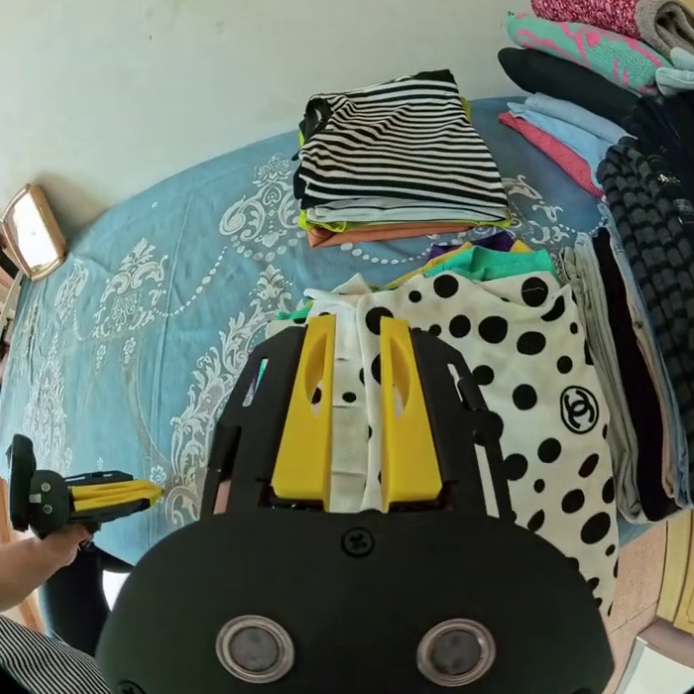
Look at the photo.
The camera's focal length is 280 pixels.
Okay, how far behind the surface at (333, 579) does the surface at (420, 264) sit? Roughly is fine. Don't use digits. thirty-nine centimetres
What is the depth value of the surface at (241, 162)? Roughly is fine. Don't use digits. sixty-eight centimetres
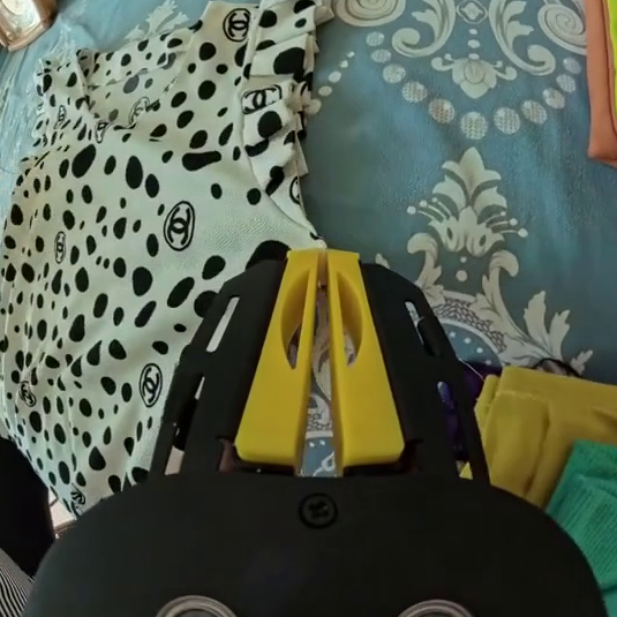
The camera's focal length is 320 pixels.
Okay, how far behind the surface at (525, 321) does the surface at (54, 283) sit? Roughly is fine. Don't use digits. eighteen centimetres
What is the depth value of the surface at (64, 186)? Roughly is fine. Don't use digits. thirty-seven centimetres
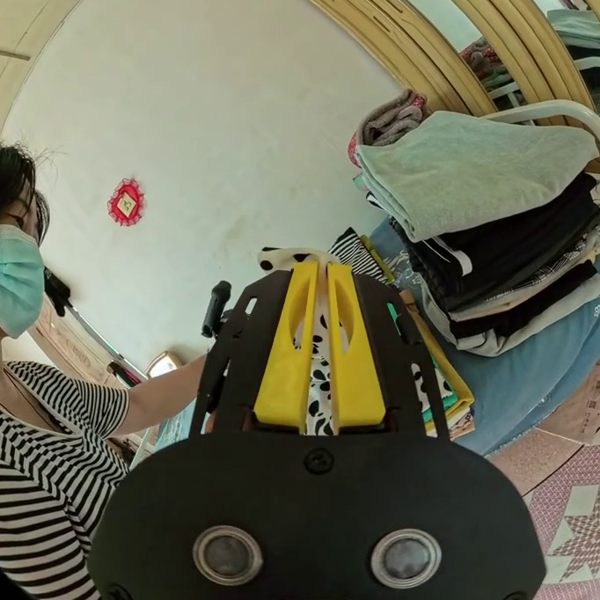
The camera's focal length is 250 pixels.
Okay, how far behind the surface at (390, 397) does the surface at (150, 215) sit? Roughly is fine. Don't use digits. one hundred twenty-eight centimetres
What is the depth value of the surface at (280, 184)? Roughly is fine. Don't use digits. one hundred twenty-seven centimetres
